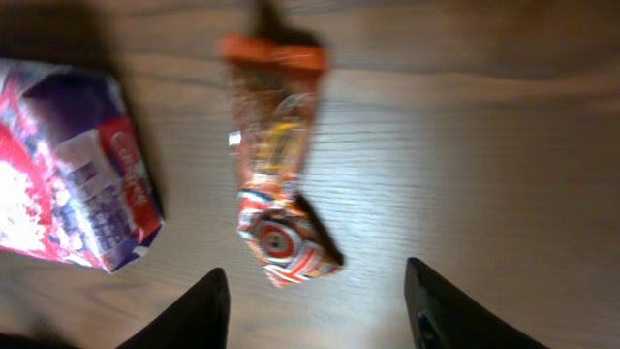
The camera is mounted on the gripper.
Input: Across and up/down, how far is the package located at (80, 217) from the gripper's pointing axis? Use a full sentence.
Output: To center the package located at (80, 217) on the tool axis, the gripper moves 129 millimeters left and 25 millimeters down.
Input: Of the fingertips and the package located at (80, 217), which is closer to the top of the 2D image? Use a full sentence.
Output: The package located at (80, 217) is nearer the top of the 2D image than the fingertips.
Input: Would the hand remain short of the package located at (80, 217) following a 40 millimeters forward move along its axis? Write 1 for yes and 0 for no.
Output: 1
